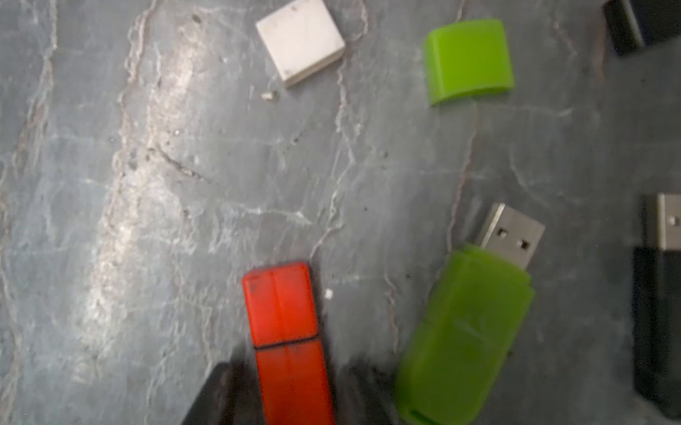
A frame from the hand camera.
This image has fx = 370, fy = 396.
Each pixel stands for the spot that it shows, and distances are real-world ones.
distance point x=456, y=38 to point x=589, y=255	2.5 inches
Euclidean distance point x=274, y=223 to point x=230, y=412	1.6 inches
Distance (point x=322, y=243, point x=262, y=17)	2.3 inches
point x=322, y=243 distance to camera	3.9 inches
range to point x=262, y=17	3.6 inches
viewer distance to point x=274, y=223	3.8 inches
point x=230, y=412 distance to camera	3.2 inches
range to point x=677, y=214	4.1 inches
